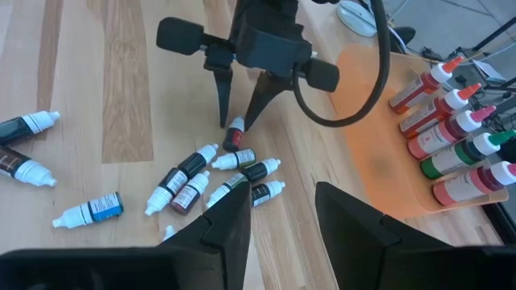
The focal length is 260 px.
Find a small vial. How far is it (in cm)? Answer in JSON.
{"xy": [101, 209], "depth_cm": 21.0}
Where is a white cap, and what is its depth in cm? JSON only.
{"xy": [33, 174], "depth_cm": 20.5}
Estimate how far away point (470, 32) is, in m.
3.011
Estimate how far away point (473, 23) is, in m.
3.150
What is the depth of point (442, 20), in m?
2.950
